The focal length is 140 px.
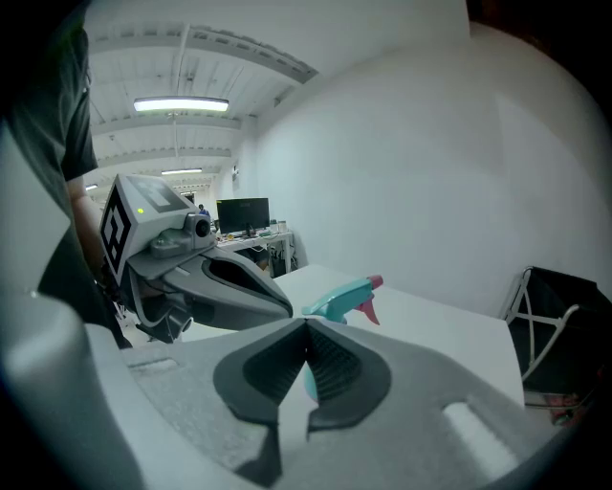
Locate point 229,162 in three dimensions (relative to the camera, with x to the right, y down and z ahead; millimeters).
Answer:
(-1993, -2120, 3101)

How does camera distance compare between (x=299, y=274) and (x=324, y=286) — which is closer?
(x=324, y=286)

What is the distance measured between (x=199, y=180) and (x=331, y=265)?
5522 mm

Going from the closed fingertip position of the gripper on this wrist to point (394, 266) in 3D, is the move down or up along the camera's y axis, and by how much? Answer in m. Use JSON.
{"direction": "down", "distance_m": 0.109}

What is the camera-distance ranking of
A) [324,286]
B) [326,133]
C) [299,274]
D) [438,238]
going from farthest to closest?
[326,133], [438,238], [299,274], [324,286]

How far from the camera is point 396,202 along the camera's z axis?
92.9 centimetres

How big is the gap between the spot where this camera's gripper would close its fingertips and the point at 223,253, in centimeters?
11.0

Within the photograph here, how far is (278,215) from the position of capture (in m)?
2.039

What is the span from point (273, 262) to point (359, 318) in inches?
70.61

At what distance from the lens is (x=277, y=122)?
1657 millimetres

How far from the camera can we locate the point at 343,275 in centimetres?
58.9

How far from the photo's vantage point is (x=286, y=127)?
1558 mm

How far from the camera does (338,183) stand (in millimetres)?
1245

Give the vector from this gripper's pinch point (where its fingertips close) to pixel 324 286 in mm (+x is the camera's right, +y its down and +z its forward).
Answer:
(68, 94, 402)

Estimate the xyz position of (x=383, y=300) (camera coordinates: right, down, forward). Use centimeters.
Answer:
(23.7, 17.2, 40.5)

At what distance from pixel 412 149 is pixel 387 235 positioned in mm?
649

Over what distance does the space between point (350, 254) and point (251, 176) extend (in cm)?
209.9

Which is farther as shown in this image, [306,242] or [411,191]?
[306,242]

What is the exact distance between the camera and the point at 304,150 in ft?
4.718

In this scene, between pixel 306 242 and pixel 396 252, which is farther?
pixel 306 242

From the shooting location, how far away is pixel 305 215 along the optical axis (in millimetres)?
1639

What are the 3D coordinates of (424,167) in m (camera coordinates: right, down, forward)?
(0.765, -0.519, 0.729)

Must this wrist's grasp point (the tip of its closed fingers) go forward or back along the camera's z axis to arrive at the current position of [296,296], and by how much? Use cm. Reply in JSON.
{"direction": "forward", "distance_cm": 34.6}

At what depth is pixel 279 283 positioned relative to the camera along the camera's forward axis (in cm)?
52.5

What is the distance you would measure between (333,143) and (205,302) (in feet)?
4.950

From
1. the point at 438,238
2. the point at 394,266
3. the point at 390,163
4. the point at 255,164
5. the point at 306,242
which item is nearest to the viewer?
the point at 438,238

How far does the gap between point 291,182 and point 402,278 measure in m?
1.570
